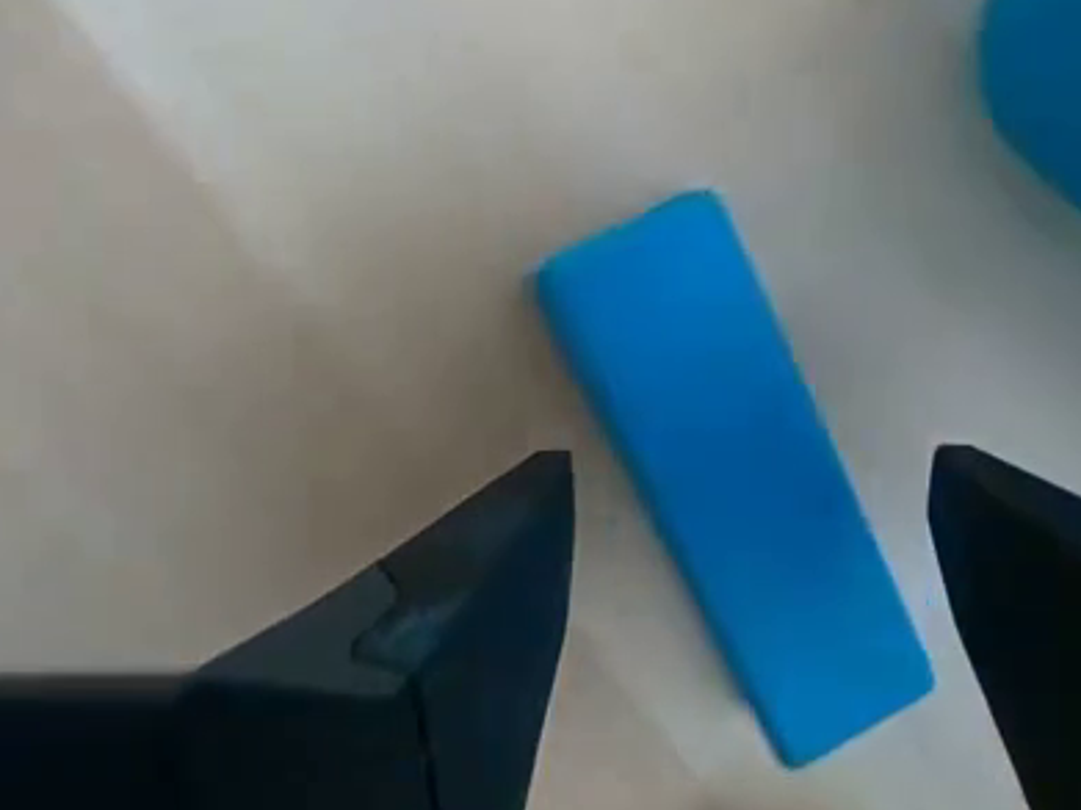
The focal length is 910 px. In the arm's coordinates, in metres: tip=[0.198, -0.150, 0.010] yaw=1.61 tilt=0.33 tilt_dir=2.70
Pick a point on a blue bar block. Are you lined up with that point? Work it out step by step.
Blue bar block: pixel (731, 518)
Going straight down, the gripper lands at: (722, 485)
Gap right in the image ≈ 0.001 m
Gap up in the image ≈ -0.005 m
Image right, in the arm's axes = (cos(yaw), sin(yaw)) = (cos(1.61), sin(1.61)) = (-0.039, 0.999)
Image up, in the arm's axes = (-sin(yaw), cos(yaw)) = (-0.999, -0.039)
Move = gap right × image right + gap up × image up = 0.001 × (-0.039, 0.999) + (-0.005) × (-0.999, -0.039) = (0.005, 0.001) m
New position = tip + move = (0.198, -0.150) + (0.005, 0.001) = (0.203, -0.149) m
Distance to move = √(0.005² + 0.001²) = 0.005 m
Lined up (within 0.02 m)? 0.005 < 0.02, so yes
